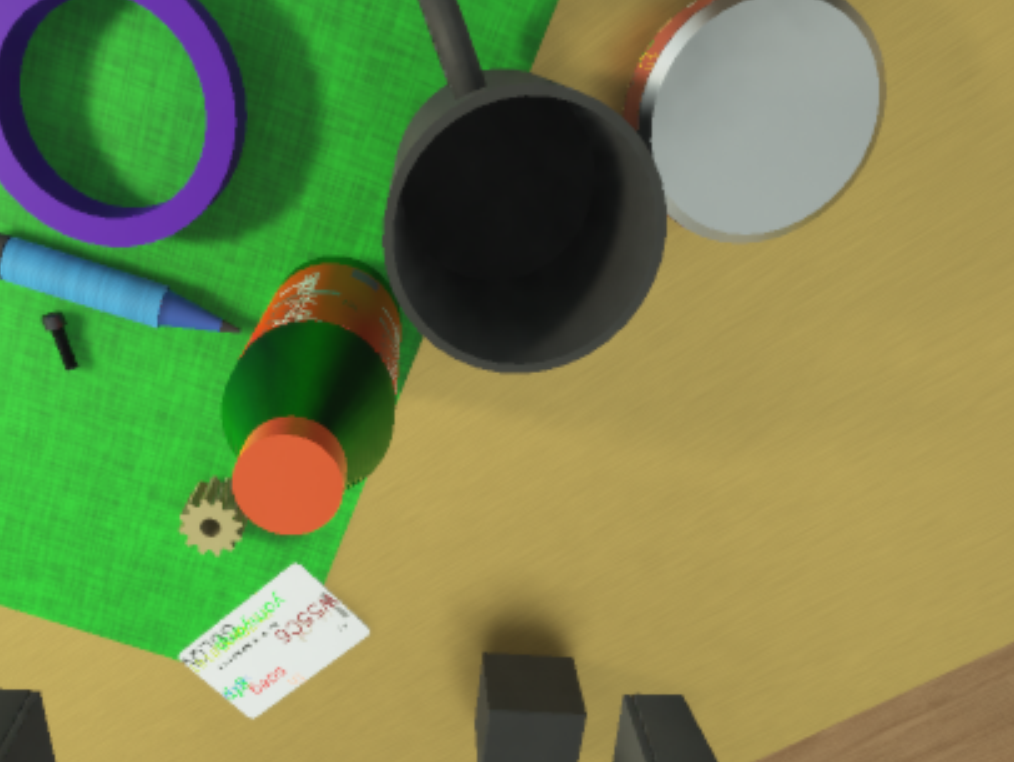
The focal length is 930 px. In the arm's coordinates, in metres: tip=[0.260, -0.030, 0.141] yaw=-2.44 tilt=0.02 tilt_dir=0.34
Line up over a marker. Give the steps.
Marker: pixel (91, 283)
Where the gripper would land: (372, 428)
Error right in the picture ≈ -0.117 m
Error up in the picture ≈ 0.016 m
Picture right, in the arm's axes = (cos(yaw), sin(yaw)) = (cos(-2.44), sin(-2.44)) = (-0.764, -0.645)
Picture up, in the arm's axes = (-sin(yaw), cos(yaw)) = (0.645, -0.764)
Move = error right · picture right + error up · picture up = -0.117 · (-0.764, -0.645) + 0.016 · (0.645, -0.764) = (0.100, 0.063) m
Goal = tip + move = (0.260, -0.030) + (0.100, 0.063) = (0.360, 0.033) m
Length of the move = √(0.100² + 0.063²) = 0.118 m
Lined up before moving (within 0.02 m)? 0.118 ≥ 0.02, so no
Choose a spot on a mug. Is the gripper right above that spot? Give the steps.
Mug: pixel (518, 211)
Where the gripper would land: (372, 428)
Error right in the picture ≈ 0.052 m
Error up in the picture ≈ 0.043 m
Picture right, in the arm's axes = (cos(yaw), sin(yaw)) = (cos(-2.44), sin(-2.44)) = (-0.764, -0.645)
Picture up, in the arm's axes = (-sin(yaw), cos(yaw)) = (0.645, -0.764)
Move = error right · picture right + error up · picture up = 0.052 · (-0.764, -0.645) + 0.043 · (0.645, -0.764) = (-0.012, -0.066) m
Goal = tip + move = (0.260, -0.030) + (-0.012, -0.066) = (0.248, -0.096) m
Length of the move = √((-0.012)² + (-0.066)²) = 0.067 m
Lined up (within 0.02 m)? 0.067 ≥ 0.02, so no
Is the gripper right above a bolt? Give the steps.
Bolt: pixel (61, 338)
Where the gripper would land: (372, 428)
Error right in the picture ≈ -0.137 m
Error up in the picture ≈ -0.010 m, ignoring height (the point only appears above the landing spot because of the viewpoint)
Picture right, in the arm's axes = (cos(yaw), sin(yaw)) = (cos(-2.44), sin(-2.44)) = (-0.764, -0.645)
Picture up, in the arm's axes = (-sin(yaw), cos(yaw)) = (0.645, -0.764)
Move = error right · picture right + error up · picture up = -0.137 · (-0.764, -0.645) + (-0.010) · (0.645, -0.764) = (0.098, 0.096) m
Goal = tip + move = (0.260, -0.030) + (0.098, 0.096) = (0.358, 0.066) m
Length of the move = √(0.098² + 0.096²) = 0.137 m
Lined up (within 0.02 m)? 0.137 ≥ 0.02, so no
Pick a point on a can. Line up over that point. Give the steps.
Can: pixel (758, 108)
Where the gripper would land: (372, 428)
Error right in the picture ≈ 0.129 m
Error up in the picture ≈ 0.083 m
Picture right, in the arm's axes = (cos(yaw), sin(yaw)) = (cos(-2.44), sin(-2.44)) = (-0.764, -0.645)
Picture up, in the arm's axes = (-sin(yaw), cos(yaw)) = (0.645, -0.764)
Move = error right · picture right + error up · picture up = 0.129 · (-0.764, -0.645) + 0.083 · (0.645, -0.764) = (-0.045, -0.147) m
Goal = tip + move = (0.260, -0.030) + (-0.045, -0.147) = (0.215, -0.177) m
Length of the move = √((-0.045)² + (-0.147)²) = 0.154 m
Lined up before moving (within 0.02 m)? 0.154 ≥ 0.02, so no
